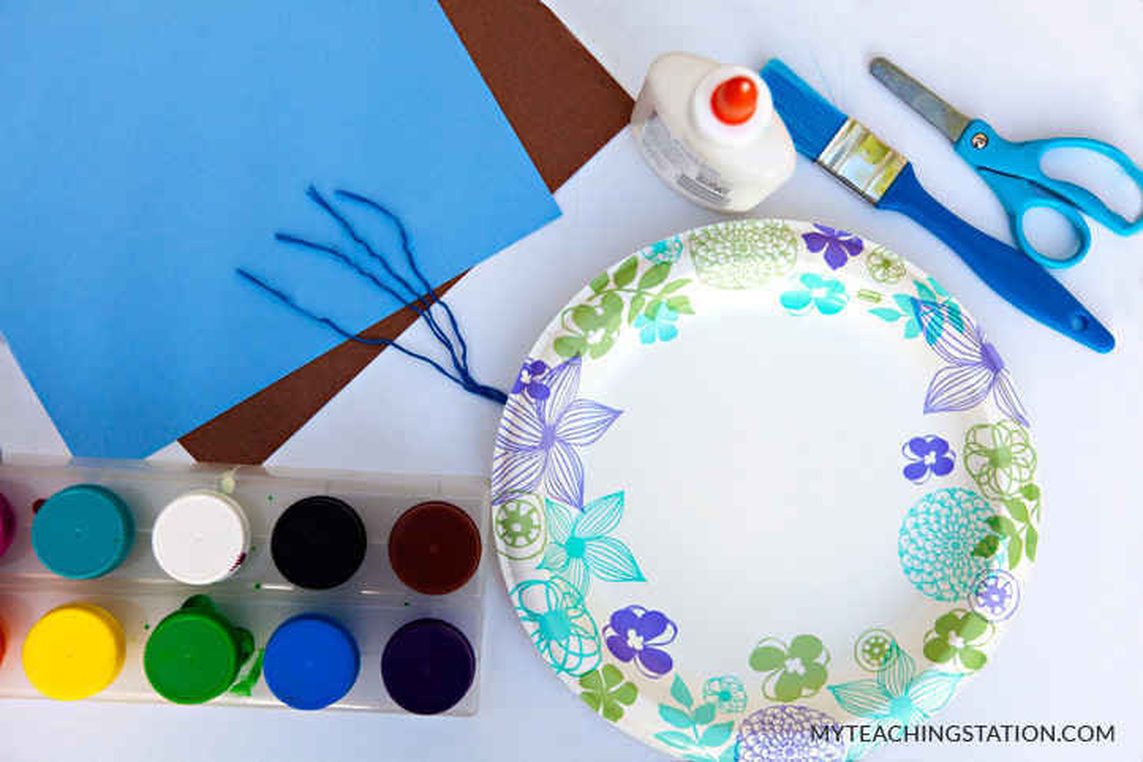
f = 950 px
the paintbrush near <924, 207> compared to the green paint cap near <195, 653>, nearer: the green paint cap
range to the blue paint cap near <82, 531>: 34.0 cm
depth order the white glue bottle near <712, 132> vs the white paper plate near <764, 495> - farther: the white paper plate
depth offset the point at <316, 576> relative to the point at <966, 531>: -5.2 cm
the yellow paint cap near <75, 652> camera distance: 33.8 cm
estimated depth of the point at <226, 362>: 40.9 cm
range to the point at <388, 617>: 36.9 cm
